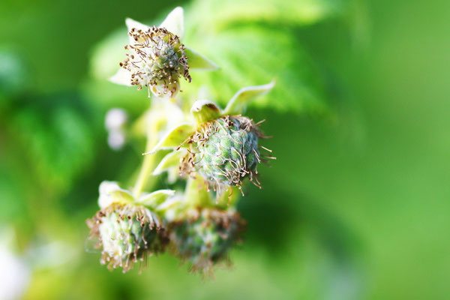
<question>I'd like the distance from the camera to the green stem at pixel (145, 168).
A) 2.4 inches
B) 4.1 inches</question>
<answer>B</answer>
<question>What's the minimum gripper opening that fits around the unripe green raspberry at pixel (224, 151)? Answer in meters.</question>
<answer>0.012 meters</answer>
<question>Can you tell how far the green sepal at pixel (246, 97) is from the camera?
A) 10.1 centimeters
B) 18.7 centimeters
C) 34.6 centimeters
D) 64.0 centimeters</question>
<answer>A</answer>
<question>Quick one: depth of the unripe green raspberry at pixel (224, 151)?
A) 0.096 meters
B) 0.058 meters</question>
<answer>A</answer>
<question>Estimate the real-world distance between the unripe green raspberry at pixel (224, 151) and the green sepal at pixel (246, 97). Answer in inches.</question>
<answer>0.4 inches</answer>
